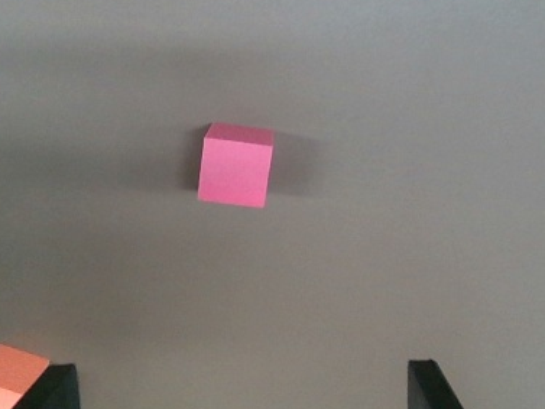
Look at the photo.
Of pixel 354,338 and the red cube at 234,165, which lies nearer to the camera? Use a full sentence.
Looking at pixel 354,338 and the red cube at 234,165, what sits nearer the lens is the red cube at 234,165.
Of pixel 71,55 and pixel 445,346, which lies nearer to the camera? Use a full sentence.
Looking at pixel 71,55 and pixel 445,346, what sits nearer the lens is pixel 71,55.
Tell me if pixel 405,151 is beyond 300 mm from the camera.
Yes.
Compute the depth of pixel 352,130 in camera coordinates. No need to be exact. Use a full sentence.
The distance between the lens and pixel 352,130 is 540 mm.
